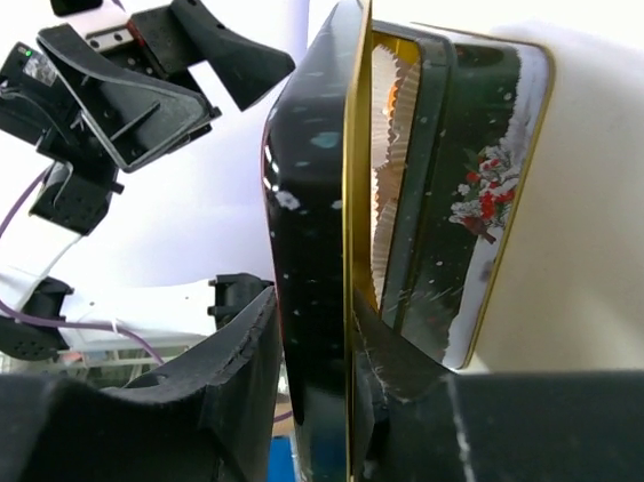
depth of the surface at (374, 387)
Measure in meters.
Depth: 0.067 meters.
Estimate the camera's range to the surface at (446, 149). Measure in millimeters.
179 millimeters, roughly.
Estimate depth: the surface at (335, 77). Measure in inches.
3.6 inches.
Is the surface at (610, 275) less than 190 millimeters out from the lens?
yes
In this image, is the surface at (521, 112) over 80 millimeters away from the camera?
yes
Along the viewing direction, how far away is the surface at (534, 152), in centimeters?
Approximately 18.3 centimeters.
